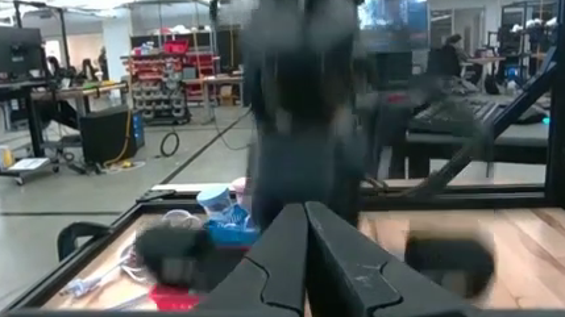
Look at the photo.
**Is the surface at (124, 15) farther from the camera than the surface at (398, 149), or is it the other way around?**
the surface at (124, 15)

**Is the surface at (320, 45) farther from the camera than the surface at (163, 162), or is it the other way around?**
the surface at (163, 162)

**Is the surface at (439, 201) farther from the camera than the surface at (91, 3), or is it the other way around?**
the surface at (91, 3)

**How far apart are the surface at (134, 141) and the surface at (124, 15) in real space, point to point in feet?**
5.4 feet

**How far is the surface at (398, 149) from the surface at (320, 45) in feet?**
2.9 feet

